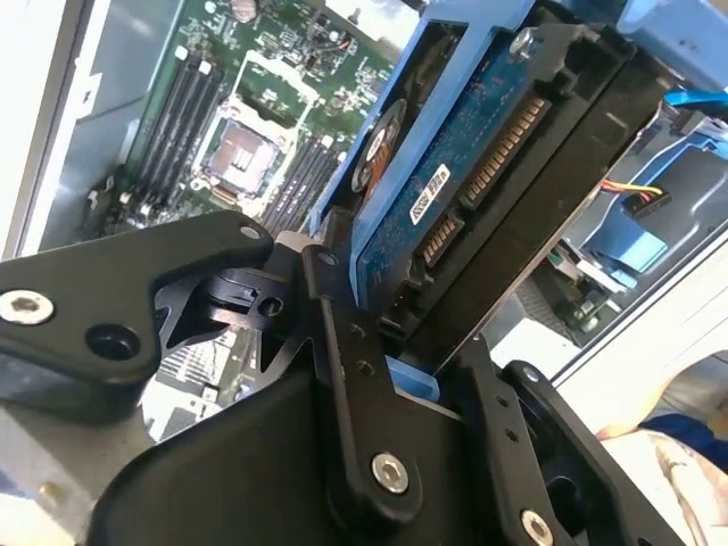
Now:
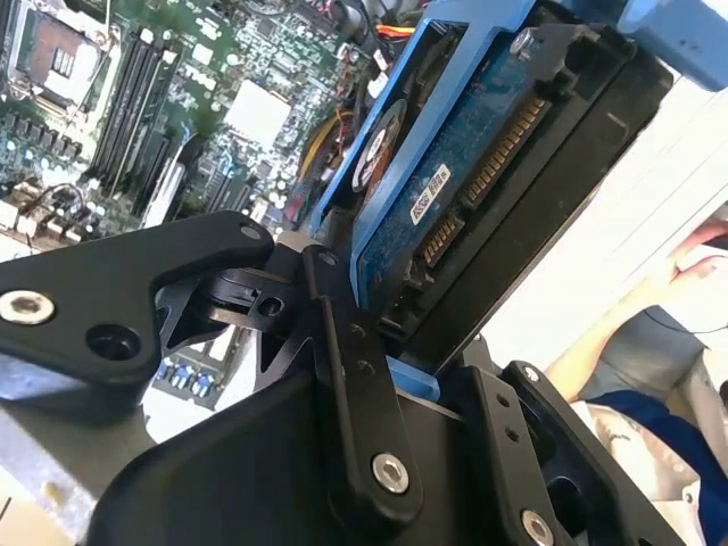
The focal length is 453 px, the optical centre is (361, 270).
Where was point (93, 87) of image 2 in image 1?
[266, 178]
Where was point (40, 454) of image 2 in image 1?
on the gripper
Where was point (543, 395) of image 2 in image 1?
on the gripper
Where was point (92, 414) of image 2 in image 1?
on the gripper
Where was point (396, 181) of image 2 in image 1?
moved
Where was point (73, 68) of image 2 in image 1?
[250, 164]
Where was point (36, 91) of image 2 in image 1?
[214, 182]
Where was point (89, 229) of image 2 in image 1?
hidden
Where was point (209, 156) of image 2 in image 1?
hidden
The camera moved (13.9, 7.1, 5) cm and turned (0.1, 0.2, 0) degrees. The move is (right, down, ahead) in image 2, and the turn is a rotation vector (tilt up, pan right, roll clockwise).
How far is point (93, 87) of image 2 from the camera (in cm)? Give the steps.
Match in image 1: (266, 178)
Lens distortion: small
Without the rotation = (266, 178) rotated by (-0.1, -0.2, 0) degrees = (264, 179)
Shift in x = 264 - 93 = 171 px
Pixels from centre = 264 - 361 = -97 px
Depth = (focal length · move right - pixels from centre · move ahead) / shift = (453 · 13.9 - (-97) · 5) / 171 = (6296.7 - (-485)) / 171 = 6781.7 / 171 = 39.7 cm
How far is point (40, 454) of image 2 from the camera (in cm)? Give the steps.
Match in image 1: it moves with the camera, so can't triangulate
Depth ≈ 5.9 cm
